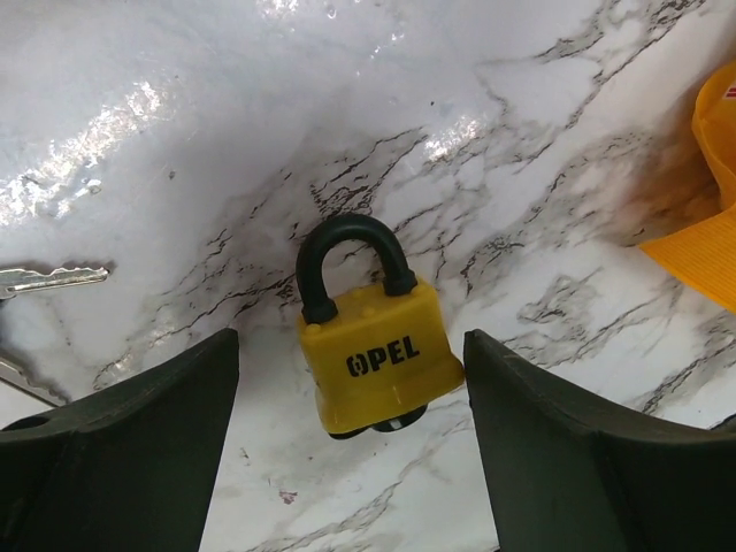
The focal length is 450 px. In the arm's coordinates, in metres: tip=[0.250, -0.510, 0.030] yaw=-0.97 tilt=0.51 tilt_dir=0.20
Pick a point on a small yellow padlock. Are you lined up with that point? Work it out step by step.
Small yellow padlock: at (382, 361)
Spot straight below the gripper: (351, 338)
Gap right in the picture ≈ 0.006 m
Gap up in the picture ≈ 0.000 m
Picture right, in the arm's axes = (cos(yaw), sin(yaw)) = (cos(-0.97), sin(-0.97)) = (0.565, -0.825)
Picture up, in the arm's axes = (-sin(yaw), cos(yaw)) = (0.825, 0.565)
Move = gap right × picture right + gap up × picture up = 0.006 × (0.565, -0.825) + 0.000 × (0.825, 0.565) = (0.003, -0.005) m
New position = tip + move = (0.250, -0.510) + (0.003, -0.005) = (0.253, -0.515) m
Length of the move = √(0.003² + (-0.005)²) = 0.006 m
Lined up (within 0.02 m)? 0.006 < 0.02, so yes
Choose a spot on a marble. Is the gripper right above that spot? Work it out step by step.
Marble: at (182, 137)
Spot straight below the gripper: (351, 338)
Gap right in the picture ≈ -0.045 m
Gap up in the picture ≈ 0.064 m
Picture right, in the arm's axes = (cos(yaw), sin(yaw)) = (cos(-0.97), sin(-0.97)) = (0.565, -0.825)
Picture up, in the arm's axes = (-sin(yaw), cos(yaw)) = (0.825, 0.565)
Move = gap right × picture right + gap up × picture up = -0.045 × (0.565, -0.825) + 0.064 × (0.825, 0.565) = (0.027, 0.073) m
New position = tip + move = (0.250, -0.510) + (0.027, 0.073) = (0.277, -0.437) m
Length of the move = √(0.027² + 0.073²) = 0.078 m
Lined up (within 0.02 m)? 0.078 ≥ 0.02, so no
